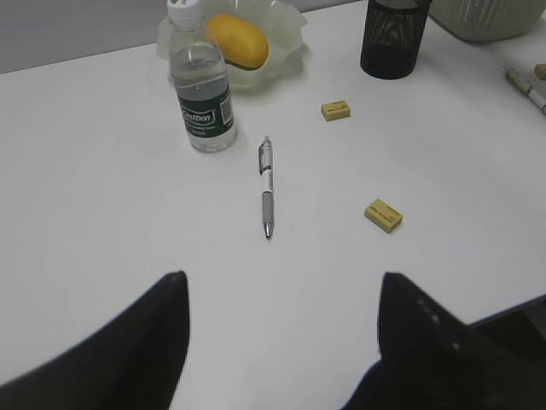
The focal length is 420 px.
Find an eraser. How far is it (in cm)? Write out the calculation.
Pixel: (383, 214)
Opposite edges: (369, 204), (397, 226)
Span in the image = √((397 − 369)² + (226 − 204)²) = 36 px
Actual span ≈ 3.5 cm
Depth = focal length × actual span / span in the image = 420 × 3.5 / 36 = 40.8 cm
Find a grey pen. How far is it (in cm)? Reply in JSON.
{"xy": [266, 185], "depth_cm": 45.9}
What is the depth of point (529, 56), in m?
0.613
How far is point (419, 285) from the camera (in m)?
0.384
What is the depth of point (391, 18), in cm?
52.9
